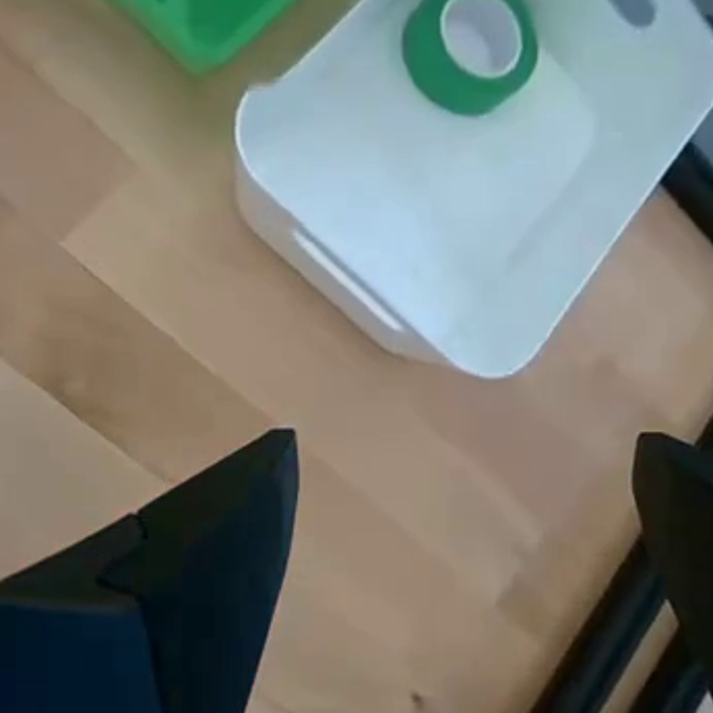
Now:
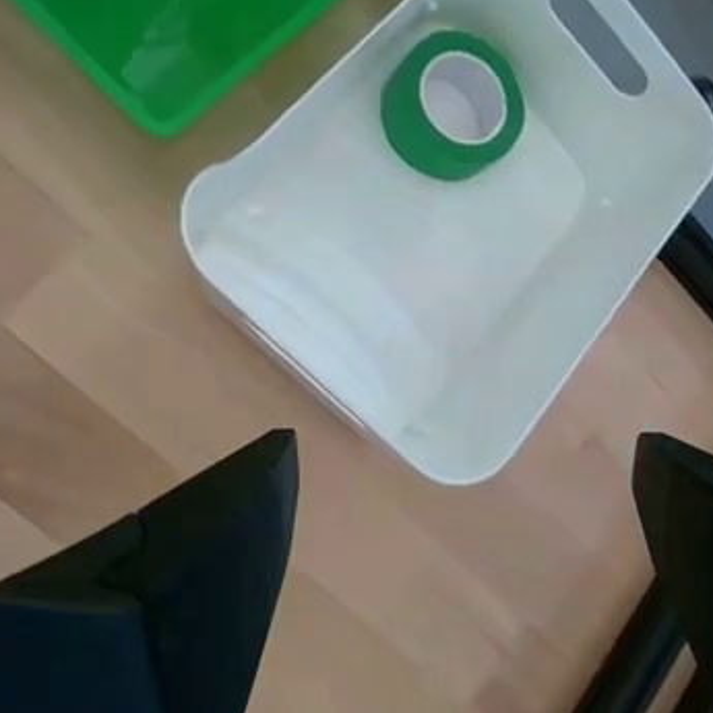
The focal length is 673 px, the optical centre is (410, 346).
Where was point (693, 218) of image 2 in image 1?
[699, 150]
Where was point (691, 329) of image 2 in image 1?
[697, 258]
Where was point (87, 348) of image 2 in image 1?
[139, 269]
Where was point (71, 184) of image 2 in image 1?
[119, 117]
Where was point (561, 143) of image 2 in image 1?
[572, 78]
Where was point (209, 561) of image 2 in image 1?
on the gripper
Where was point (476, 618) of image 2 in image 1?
[500, 524]
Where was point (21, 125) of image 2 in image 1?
[72, 61]
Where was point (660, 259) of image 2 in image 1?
[664, 185]
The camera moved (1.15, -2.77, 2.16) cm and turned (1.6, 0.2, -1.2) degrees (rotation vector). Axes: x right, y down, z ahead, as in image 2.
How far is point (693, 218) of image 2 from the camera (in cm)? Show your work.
In image 1: (699, 150)
Lens distortion: small
Without the rotation = (699, 150) rotated by (-1.6, -0.2, 1.2) degrees = (698, 176)
Parallax in y = 176 - 218 = -42 px
Pixels from centre = 176 - 346 = -170 px
Depth = (focal length × move down - pixels from centre × move ahead) / parallax = (673 × (-2.77) - (-170) × 2.16) / (-42) = (-1864.21 - (-367.2)) / (-42) = -1497.01 / (-42) = 35.6 cm
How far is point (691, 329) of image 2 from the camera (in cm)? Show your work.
In image 1: (697, 258)
Lens distortion: small
Without the rotation = (697, 258) rotated by (-1.6, -0.2, 1.2) degrees = (695, 283)
Parallax in y = 283 - 329 = -46 px
Pixels from centre = 283 - 346 = -63 px
Depth = (focal length × move down - pixels from centre × move ahead) / parallax = (673 × (-2.77) - (-63) × 2.16) / (-46) = (-1864.21 - (-136.08)) / (-46) = -1728.13 / (-46) = 37.6 cm
